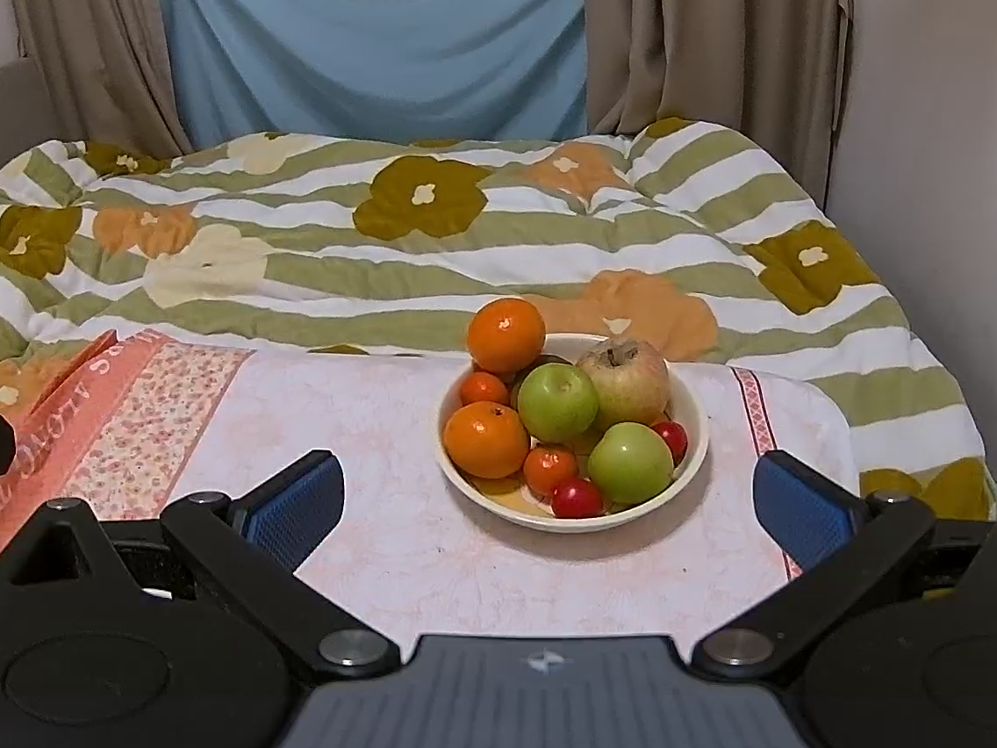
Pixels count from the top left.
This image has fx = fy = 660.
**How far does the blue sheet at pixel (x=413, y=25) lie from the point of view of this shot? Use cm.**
The blue sheet at pixel (x=413, y=25) sits about 156.3 centimetres away.

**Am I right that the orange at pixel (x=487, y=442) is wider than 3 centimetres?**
Yes.

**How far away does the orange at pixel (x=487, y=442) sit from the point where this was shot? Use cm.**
I'd estimate 43.5 centimetres.

